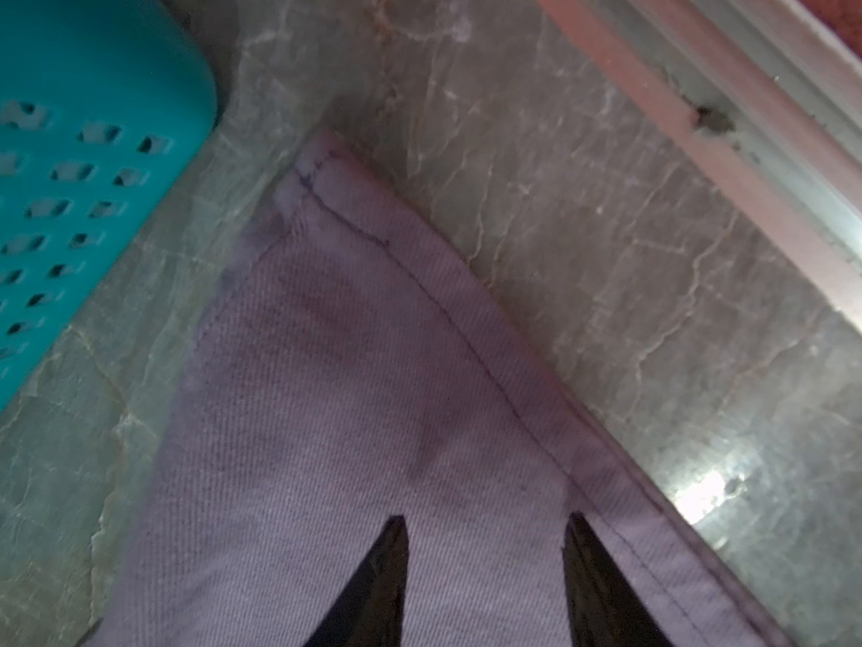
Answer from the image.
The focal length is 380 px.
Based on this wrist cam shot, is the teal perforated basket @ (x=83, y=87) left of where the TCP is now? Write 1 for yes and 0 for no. 1
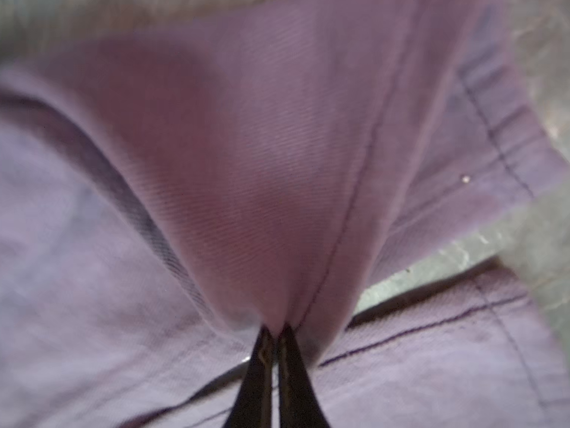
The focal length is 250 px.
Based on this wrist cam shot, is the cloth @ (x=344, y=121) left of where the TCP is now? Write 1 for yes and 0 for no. 0
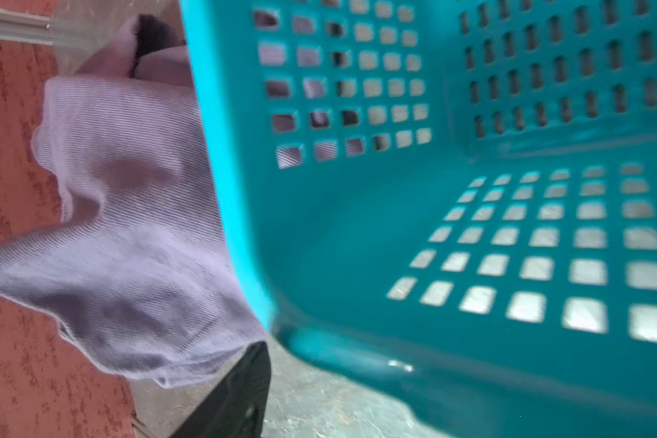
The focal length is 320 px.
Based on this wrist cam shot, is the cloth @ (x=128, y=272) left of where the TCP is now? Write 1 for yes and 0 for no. 1
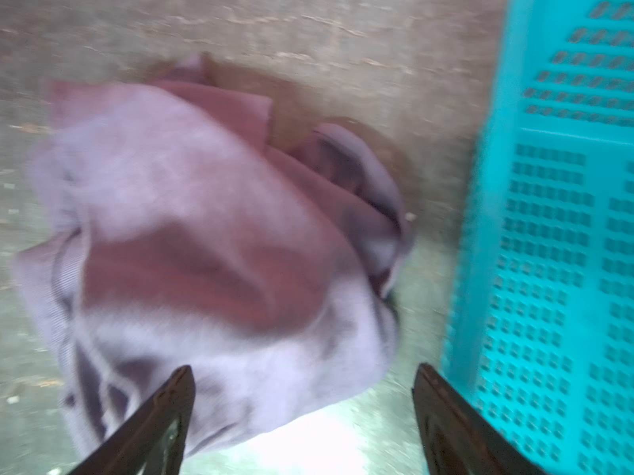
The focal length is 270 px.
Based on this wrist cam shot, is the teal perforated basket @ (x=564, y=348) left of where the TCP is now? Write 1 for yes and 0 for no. 0
